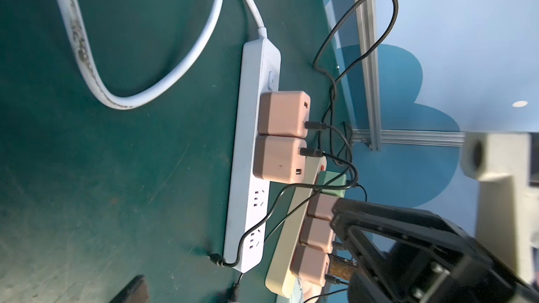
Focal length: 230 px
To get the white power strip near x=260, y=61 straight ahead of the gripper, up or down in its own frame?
up
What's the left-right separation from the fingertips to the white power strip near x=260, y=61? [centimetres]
1.2 centimetres to the right
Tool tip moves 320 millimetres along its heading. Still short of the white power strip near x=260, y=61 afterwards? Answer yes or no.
no
